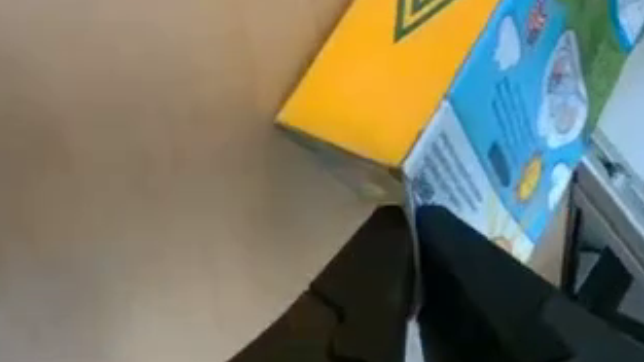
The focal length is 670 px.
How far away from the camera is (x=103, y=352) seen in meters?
0.115

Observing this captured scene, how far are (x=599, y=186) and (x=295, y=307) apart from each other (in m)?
0.233

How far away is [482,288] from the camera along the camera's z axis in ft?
0.244

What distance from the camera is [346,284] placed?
7.6 cm

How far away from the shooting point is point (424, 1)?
0.121 metres

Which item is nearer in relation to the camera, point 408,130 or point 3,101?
point 3,101

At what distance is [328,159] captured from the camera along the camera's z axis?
132mm

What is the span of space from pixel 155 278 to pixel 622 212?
215 millimetres

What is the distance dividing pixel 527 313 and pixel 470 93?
0.059 metres

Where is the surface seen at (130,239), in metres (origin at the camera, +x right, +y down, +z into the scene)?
(-0.030, 0.009, 0.110)

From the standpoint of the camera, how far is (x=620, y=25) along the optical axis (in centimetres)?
16.8

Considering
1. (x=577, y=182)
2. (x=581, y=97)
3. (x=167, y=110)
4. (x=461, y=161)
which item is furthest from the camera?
(x=577, y=182)

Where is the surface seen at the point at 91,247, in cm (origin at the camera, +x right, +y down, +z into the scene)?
(-3.5, 1.0, 10.4)

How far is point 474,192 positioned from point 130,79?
0.073 metres

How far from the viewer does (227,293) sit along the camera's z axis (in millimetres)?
133

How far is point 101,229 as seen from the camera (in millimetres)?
104

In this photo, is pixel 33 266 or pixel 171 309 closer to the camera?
pixel 33 266

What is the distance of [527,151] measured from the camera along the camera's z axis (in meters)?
0.151

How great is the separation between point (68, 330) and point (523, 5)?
96 mm

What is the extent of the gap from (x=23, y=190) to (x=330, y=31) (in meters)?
0.062

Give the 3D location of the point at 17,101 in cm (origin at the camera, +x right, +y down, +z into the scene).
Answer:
(-3.9, -1.0, 8.7)

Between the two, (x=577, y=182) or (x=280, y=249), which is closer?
(x=280, y=249)

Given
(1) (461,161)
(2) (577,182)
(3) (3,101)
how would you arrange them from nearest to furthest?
(3) (3,101) → (1) (461,161) → (2) (577,182)
